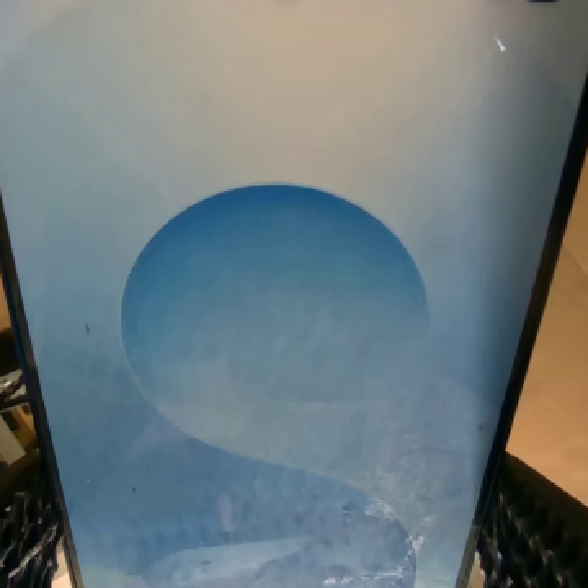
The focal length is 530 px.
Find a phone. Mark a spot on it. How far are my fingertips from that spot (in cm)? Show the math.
Where the fingertips would meet: pixel (271, 482), depth: about 9.5 cm
Phone: pixel (281, 169), depth: about 6.5 cm
Ahead = object depth - fingertip depth = 6.5 - 9.5 = -3.0 cm
Right of the fingertips: about 0.2 cm
Down from the fingertips: about -4.9 cm
Total distance = sqrt(ahead^2 + right^2 + down^2) = sqrt((-3.0)^2 + 0.2^2 + (-4.9)^2) = 5.7 cm
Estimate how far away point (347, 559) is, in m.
0.091
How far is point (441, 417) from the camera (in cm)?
8.0
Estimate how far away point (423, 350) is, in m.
0.076
